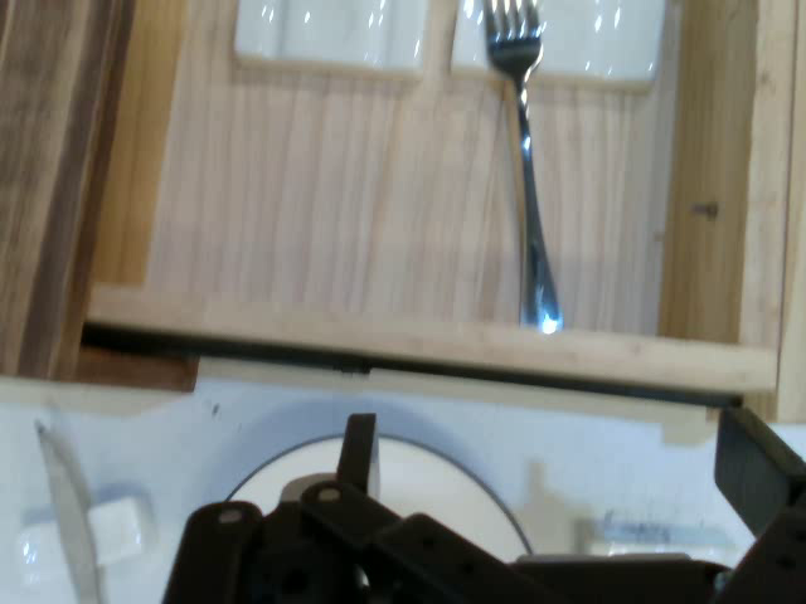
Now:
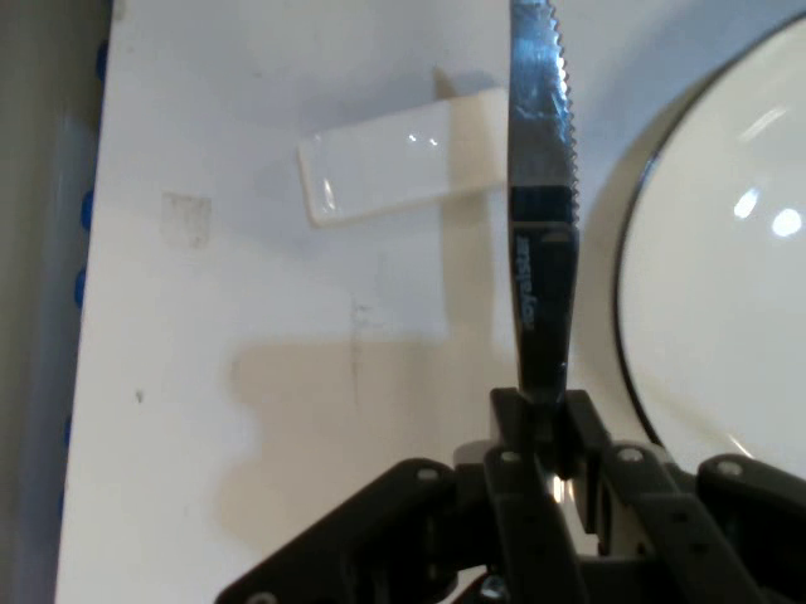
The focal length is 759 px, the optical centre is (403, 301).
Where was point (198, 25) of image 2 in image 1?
out of view
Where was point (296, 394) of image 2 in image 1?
out of view
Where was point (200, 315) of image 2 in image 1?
out of view
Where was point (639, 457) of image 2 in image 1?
on the gripper
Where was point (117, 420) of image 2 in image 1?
out of view
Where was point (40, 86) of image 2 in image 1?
out of view
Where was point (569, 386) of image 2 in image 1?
out of view
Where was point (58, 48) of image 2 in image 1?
out of view
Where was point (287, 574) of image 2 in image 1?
on the gripper
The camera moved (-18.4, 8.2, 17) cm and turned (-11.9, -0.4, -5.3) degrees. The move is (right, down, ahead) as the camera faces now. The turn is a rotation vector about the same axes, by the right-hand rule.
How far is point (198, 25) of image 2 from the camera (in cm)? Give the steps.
Match in image 1: out of view, so can't triangulate
Depth ≈ 28.6 cm
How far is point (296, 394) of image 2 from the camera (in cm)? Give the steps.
Match in image 1: out of view, so can't triangulate
Depth ≈ 28.2 cm
